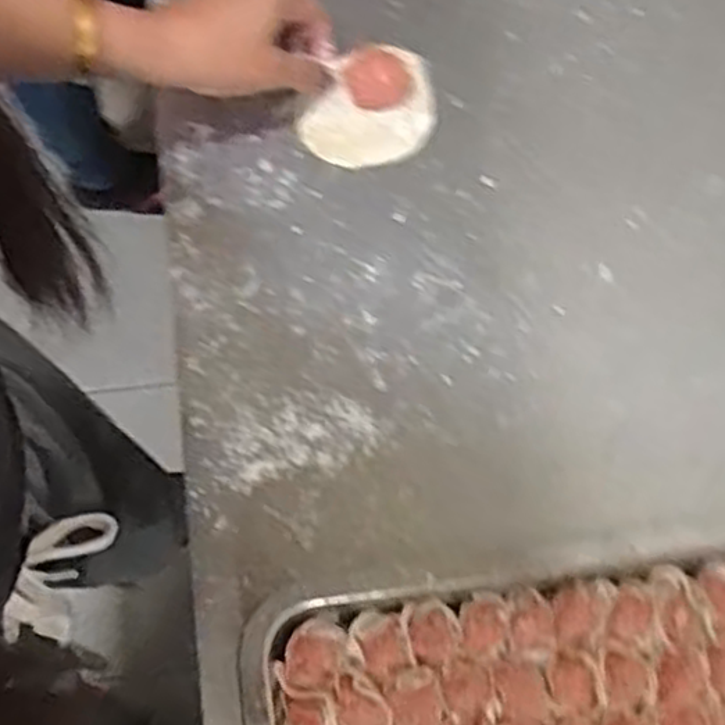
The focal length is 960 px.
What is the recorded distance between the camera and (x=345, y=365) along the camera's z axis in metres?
0.552

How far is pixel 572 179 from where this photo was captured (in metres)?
0.591

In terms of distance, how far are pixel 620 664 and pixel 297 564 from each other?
17.6cm

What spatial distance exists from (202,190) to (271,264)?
6.5 cm

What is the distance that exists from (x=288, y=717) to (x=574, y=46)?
17.58 inches

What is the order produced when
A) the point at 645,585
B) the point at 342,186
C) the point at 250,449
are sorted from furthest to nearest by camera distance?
the point at 342,186 → the point at 250,449 → the point at 645,585

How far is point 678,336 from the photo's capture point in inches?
21.92

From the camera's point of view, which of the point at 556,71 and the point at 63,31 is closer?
the point at 63,31

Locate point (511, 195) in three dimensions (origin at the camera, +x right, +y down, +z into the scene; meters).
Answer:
(0.091, -0.102, 0.587)

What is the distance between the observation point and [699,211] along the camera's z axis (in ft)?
1.914

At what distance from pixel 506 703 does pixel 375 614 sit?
0.078m

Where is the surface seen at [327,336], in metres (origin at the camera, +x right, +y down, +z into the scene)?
(-0.020, -0.015, 0.557)

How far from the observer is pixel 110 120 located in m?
0.600

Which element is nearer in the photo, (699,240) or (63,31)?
(63,31)

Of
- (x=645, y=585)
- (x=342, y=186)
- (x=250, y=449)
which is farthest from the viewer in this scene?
(x=342, y=186)

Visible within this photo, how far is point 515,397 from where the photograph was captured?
21.50 inches

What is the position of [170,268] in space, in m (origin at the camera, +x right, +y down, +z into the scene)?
(-0.113, -0.055, 0.567)

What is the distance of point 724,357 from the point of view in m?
0.551

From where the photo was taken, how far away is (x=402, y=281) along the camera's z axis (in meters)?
0.568

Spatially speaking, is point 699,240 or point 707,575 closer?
point 707,575

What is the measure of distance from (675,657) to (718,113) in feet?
1.106

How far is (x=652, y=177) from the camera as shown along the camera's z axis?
1.939ft

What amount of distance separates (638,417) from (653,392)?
0.018 meters
